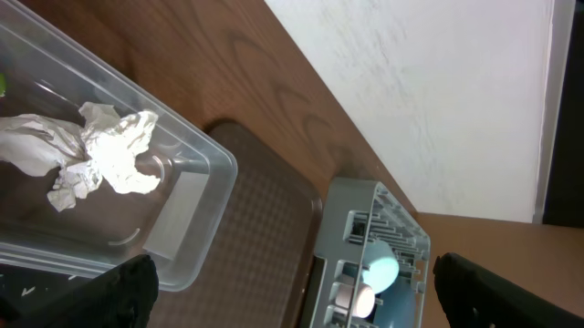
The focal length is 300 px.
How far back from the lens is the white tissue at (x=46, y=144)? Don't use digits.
two hundred twenty-three millimetres

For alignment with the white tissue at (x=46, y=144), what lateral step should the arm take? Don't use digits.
left: one hundred eighty-eight millimetres

